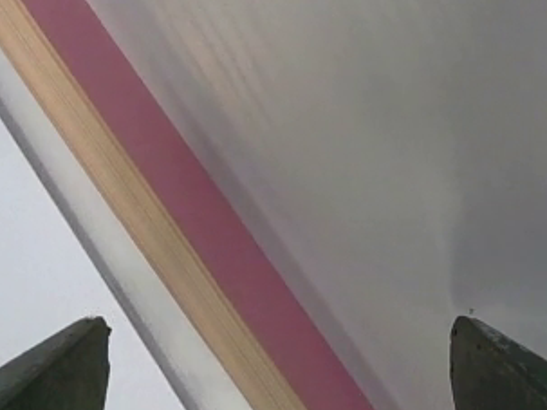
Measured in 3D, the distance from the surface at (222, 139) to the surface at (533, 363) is eleven centimetres.
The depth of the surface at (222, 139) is nineteen centimetres.
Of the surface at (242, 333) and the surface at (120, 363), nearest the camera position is the surface at (242, 333).
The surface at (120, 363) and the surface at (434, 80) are fifteen centimetres apart.
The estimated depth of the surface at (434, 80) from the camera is sixteen centimetres.
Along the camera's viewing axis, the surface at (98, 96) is nineteen centimetres out.
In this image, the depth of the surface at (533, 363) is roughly eleven centimetres.
